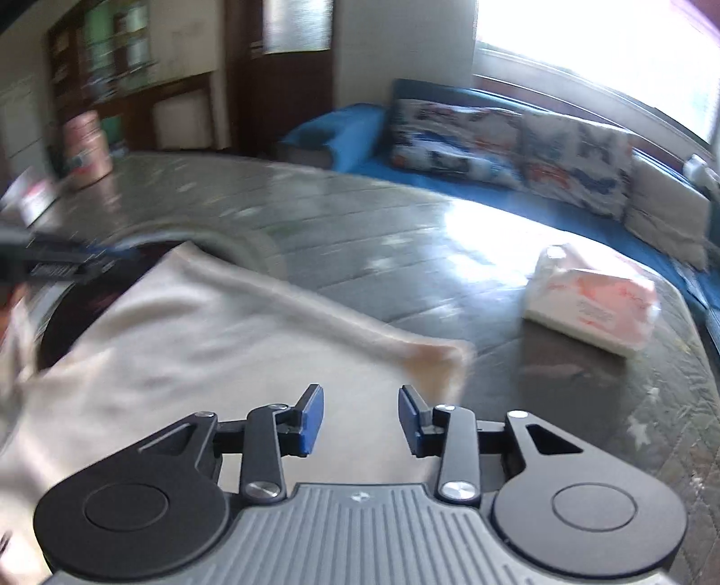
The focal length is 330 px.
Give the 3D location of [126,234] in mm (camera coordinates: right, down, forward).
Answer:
(-295, -98, 339)

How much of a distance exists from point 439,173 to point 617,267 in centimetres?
123.0

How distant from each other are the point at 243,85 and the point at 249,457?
263.0 centimetres

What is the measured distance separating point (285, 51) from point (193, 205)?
2237 millimetres

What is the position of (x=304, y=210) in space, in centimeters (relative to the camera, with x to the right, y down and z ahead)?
(-6.4, -11.8, 37.2)

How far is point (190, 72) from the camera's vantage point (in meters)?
1.747

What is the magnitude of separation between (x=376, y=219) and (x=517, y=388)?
237 millimetres

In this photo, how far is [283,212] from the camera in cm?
36.8

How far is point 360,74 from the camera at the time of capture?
5.053 feet

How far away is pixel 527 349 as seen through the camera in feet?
0.781

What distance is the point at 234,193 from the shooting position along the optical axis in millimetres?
406

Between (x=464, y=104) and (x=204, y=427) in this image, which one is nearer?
(x=204, y=427)

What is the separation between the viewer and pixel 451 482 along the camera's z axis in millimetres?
60

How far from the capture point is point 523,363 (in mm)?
228

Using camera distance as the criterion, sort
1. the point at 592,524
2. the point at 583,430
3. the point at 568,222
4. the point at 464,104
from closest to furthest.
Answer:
the point at 592,524
the point at 583,430
the point at 568,222
the point at 464,104

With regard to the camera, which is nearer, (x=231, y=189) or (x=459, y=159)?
(x=231, y=189)

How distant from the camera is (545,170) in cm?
131.9

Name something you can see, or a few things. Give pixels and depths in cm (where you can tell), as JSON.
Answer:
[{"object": "garment", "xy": [203, 342], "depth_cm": 22.7}, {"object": "pink bottle", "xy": [86, 149]}]
